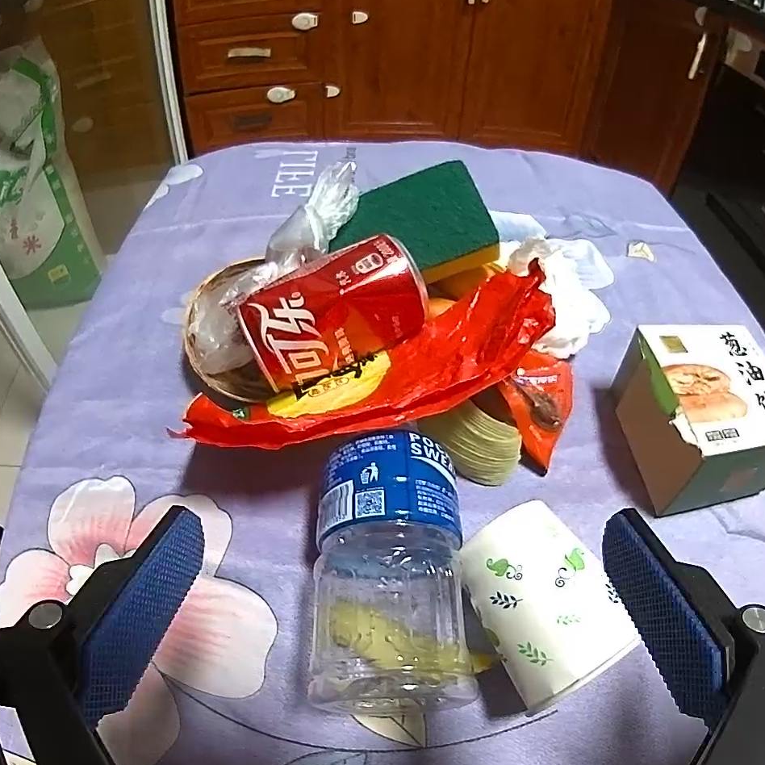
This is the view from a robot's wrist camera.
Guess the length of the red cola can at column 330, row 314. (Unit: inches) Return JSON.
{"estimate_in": 3.7}
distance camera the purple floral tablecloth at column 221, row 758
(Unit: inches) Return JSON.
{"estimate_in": 6.6}
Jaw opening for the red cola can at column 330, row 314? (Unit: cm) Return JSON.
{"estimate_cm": 5.8}
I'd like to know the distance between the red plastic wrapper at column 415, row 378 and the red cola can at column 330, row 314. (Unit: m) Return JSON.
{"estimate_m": 0.053}
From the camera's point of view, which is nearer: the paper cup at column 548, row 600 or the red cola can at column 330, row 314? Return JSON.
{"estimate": "paper cup"}
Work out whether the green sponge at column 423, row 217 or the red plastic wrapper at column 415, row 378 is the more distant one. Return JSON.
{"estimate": "green sponge"}
